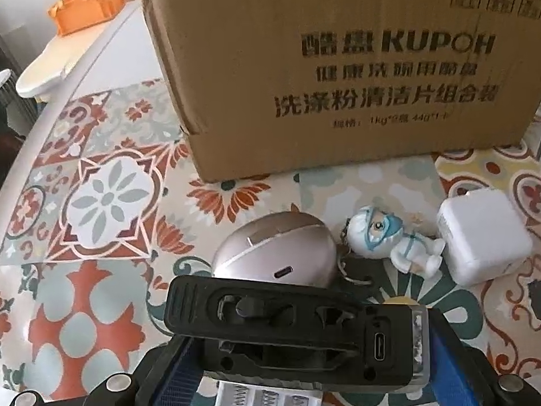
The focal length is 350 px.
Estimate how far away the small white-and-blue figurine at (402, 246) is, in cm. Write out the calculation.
Physical size ≈ 5.2 cm
Edges: (347, 223), (441, 262)
Size in pixels = sqrt((441 - 347)^2 + (262 - 223)^2) = 102 px
Depth = focal length * physical size / size in pixels = 350 * 5.2 / 102 = 17.8 cm
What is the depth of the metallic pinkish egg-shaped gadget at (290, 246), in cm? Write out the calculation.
Physical size ≈ 5.6 cm
Edges: (223, 240), (336, 251)
Size in pixels = sqrt((336 - 223)^2 + (251 - 240)^2) = 114 px
Depth = focal length * physical size / size in pixels = 350 * 5.6 / 114 = 17.2 cm
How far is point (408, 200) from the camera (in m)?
0.212
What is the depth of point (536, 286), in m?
0.144
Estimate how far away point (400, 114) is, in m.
0.191
